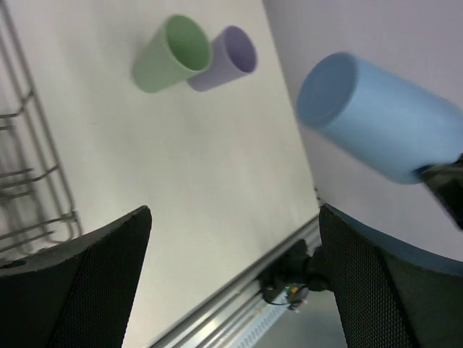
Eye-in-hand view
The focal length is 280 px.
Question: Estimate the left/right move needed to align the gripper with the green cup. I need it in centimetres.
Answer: Left: 7.2 centimeters.

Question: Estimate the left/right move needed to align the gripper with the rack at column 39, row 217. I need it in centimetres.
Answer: Left: 24.8 centimeters.

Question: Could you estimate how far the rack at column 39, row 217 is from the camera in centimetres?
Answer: Roughly 35.7 centimeters.

